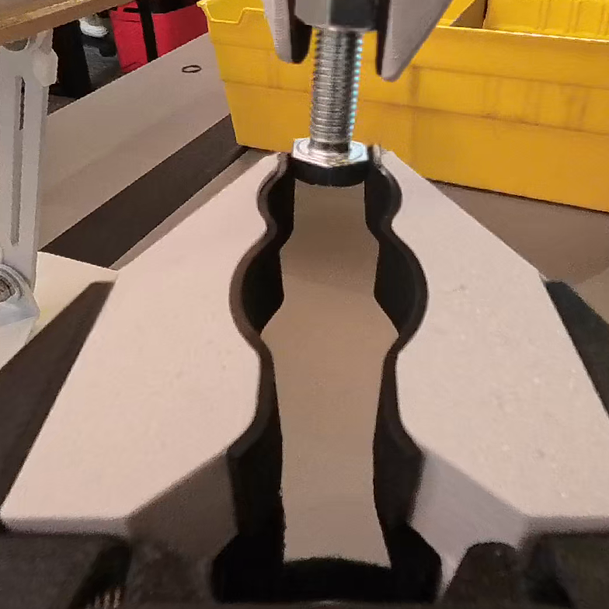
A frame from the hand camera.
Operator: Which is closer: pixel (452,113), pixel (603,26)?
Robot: pixel (452,113)
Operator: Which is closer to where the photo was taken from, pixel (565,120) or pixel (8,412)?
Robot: pixel (8,412)
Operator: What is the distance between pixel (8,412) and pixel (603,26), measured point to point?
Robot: approximately 20.4 in
